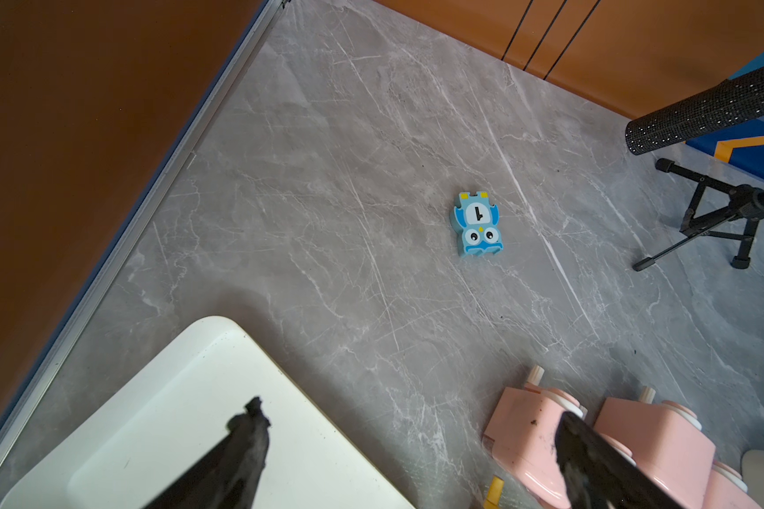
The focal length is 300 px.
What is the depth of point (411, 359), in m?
0.305
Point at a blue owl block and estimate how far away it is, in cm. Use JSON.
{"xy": [475, 217], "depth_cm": 34.0}
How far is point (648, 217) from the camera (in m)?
0.409
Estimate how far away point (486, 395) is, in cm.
31.0
